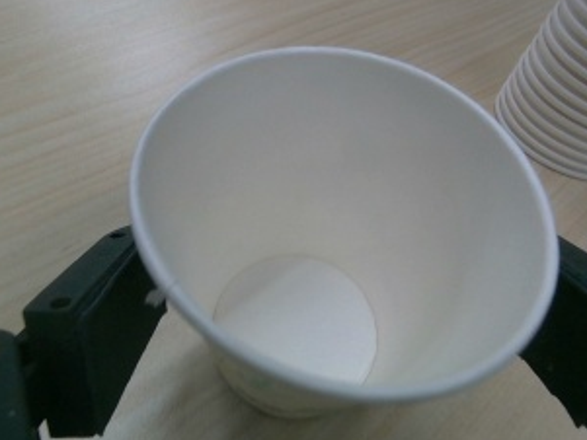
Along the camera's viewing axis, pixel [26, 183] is 0.16 m out.
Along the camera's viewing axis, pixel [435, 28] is 0.26 m out.
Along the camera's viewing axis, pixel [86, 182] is 0.16 m out.
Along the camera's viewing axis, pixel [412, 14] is 0.26 m out.
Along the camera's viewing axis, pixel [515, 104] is 0.20 m out.
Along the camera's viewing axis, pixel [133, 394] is 0.12 m out.
